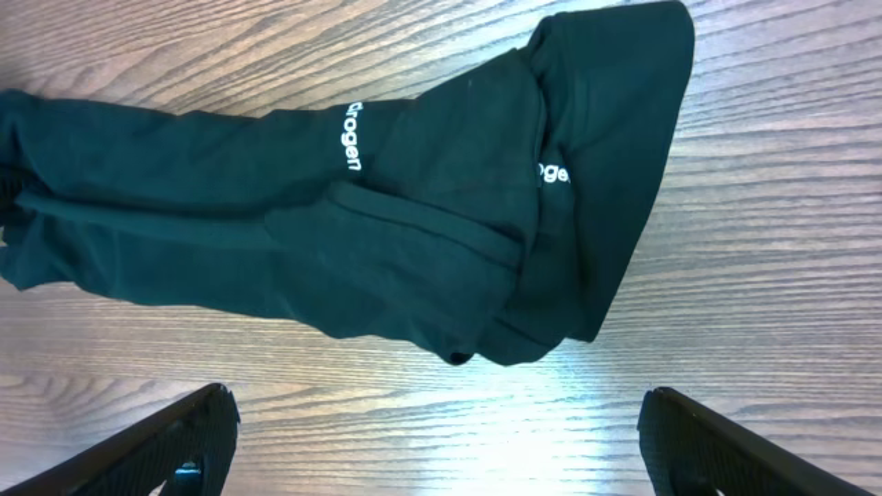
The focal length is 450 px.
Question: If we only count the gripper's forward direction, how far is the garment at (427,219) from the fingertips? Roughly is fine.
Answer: 18 cm

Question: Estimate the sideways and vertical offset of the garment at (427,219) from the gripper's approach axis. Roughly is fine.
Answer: left: 1 cm, down: 3 cm

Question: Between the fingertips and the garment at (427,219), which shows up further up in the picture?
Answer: the garment at (427,219)

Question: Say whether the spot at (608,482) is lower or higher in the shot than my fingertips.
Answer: lower

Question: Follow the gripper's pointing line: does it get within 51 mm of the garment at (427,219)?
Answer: yep

